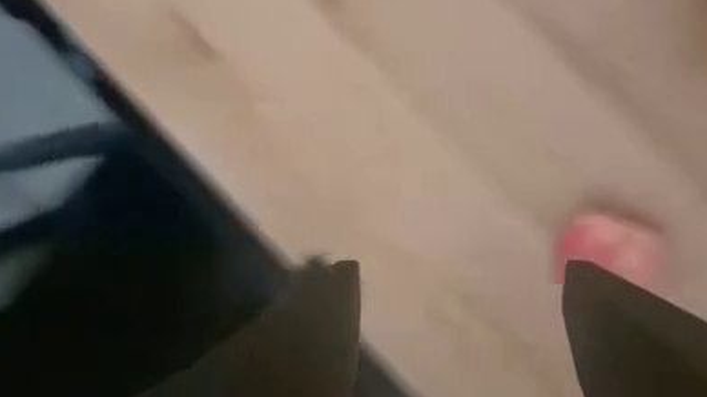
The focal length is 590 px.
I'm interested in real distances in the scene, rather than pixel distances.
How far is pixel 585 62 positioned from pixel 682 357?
0.115m

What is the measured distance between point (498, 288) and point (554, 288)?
21mm

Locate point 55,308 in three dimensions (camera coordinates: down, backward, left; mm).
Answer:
(55, -311, 147)

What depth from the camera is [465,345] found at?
22.8 centimetres

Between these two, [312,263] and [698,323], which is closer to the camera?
[698,323]

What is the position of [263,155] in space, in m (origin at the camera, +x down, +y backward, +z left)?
(-0.018, -0.245, 0.036)

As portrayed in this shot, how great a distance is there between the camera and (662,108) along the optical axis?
15.4cm

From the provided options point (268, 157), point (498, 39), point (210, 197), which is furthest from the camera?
point (210, 197)

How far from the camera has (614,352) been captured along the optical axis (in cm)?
8.2

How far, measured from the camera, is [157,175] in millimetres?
287

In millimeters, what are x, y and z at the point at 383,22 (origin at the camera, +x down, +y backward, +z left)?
(-57, -191, -10)

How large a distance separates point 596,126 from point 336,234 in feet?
0.371

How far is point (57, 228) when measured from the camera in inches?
12.20

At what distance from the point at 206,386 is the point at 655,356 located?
2.11 inches

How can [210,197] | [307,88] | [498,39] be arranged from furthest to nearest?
[210,197], [307,88], [498,39]

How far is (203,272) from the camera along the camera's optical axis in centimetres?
29.0

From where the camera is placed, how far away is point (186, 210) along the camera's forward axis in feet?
0.934

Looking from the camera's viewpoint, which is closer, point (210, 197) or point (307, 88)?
point (307, 88)

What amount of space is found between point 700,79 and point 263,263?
191 millimetres

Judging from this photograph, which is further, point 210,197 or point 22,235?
point 22,235

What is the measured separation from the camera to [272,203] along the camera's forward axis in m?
0.253

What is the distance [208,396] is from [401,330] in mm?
188

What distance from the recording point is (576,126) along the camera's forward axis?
0.170 meters
